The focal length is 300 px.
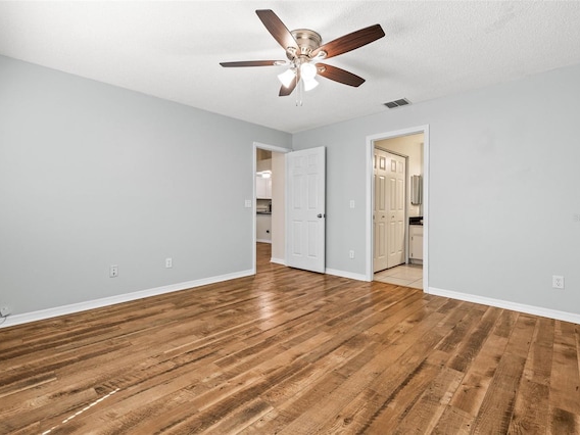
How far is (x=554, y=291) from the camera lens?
3.09m

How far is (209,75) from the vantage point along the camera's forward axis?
3121mm

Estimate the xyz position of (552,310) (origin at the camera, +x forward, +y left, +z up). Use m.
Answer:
(3.09, -2.64, -0.94)

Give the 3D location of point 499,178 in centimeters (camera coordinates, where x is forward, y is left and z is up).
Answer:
(340, -233, 44)

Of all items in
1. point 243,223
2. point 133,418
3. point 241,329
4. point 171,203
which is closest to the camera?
point 133,418

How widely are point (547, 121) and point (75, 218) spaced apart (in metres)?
4.99

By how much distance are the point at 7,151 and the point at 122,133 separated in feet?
3.45

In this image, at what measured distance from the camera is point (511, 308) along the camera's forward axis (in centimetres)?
332

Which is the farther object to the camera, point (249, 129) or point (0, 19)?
point (249, 129)

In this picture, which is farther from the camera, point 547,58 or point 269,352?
point 547,58

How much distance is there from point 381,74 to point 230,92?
5.63 ft

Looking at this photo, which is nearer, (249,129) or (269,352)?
(269,352)

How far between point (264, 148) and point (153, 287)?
9.28ft

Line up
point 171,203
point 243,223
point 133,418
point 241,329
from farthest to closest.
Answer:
point 243,223
point 171,203
point 241,329
point 133,418

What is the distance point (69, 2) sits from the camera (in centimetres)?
203

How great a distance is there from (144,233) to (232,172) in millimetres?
1574

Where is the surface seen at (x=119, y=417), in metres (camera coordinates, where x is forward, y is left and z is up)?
(1.56, 0.89, -1.05)

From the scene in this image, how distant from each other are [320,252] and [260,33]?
3424 mm

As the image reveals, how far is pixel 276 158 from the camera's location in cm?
586

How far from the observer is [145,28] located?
2316mm

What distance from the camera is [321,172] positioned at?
16.4 ft

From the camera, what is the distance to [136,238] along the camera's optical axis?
3595 mm

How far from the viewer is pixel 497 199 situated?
3.42 meters
